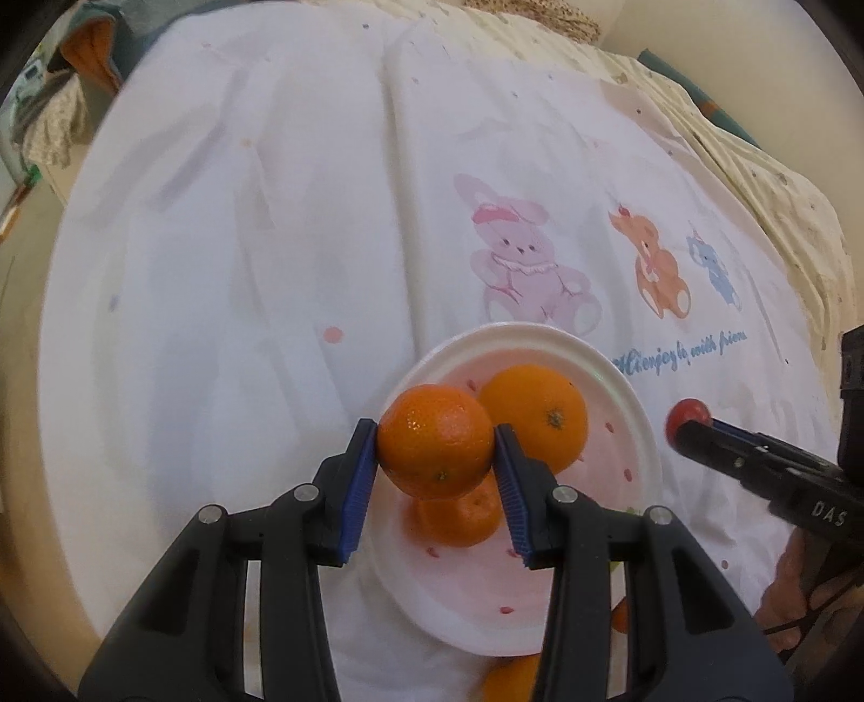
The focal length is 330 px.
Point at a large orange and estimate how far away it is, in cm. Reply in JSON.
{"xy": [436, 437], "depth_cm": 10.3}
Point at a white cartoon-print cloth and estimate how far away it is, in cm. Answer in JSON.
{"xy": [289, 213], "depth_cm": 19.7}
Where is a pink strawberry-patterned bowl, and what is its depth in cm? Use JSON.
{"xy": [475, 598], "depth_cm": 14.2}
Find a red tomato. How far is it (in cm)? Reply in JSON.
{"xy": [688, 410], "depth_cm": 13.4}
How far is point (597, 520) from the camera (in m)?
0.065
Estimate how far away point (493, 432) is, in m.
0.116
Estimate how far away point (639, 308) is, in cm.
25.4
